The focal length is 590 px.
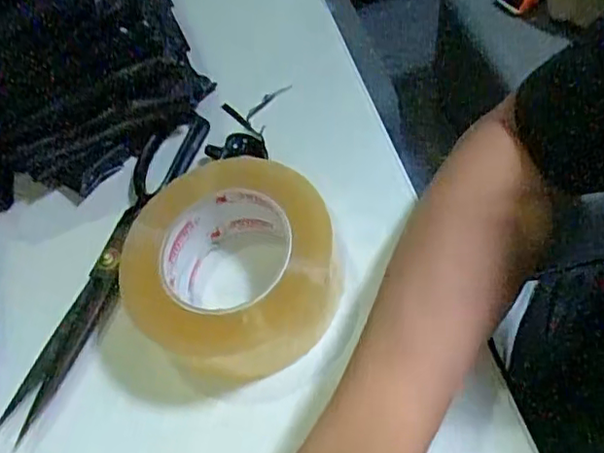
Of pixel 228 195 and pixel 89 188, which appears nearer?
pixel 228 195

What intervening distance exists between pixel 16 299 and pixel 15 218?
2.75 inches

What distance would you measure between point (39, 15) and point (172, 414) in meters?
0.25

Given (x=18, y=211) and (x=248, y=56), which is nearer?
(x=18, y=211)

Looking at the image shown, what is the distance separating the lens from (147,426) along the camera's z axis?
0.35 metres

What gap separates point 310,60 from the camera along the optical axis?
1.772ft

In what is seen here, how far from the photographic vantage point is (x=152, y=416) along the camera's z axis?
13.86 inches

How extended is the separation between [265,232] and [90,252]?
0.395ft

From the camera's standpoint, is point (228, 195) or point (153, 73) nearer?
point (228, 195)

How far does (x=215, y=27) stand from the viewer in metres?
0.61

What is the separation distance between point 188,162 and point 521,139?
0.24 meters

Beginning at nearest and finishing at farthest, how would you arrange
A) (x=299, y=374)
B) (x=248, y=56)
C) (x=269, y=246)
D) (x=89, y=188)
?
(x=299, y=374) < (x=269, y=246) < (x=89, y=188) < (x=248, y=56)

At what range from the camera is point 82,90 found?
0.41 m

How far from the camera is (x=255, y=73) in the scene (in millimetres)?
624

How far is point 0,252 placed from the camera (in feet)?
1.43

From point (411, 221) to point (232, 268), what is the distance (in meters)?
0.12

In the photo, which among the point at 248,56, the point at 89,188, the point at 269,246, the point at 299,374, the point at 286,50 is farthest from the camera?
the point at 248,56

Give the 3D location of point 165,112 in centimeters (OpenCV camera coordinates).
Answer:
(-9.9, -8.3, 44.0)

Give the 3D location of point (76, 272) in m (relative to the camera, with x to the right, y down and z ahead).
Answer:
(-0.150, 0.031, 0.408)

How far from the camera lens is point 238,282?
383 mm

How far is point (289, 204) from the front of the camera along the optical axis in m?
0.36

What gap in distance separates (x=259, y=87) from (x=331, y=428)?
446 mm

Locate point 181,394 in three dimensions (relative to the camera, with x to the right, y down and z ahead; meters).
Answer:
(-0.072, 0.100, 0.359)
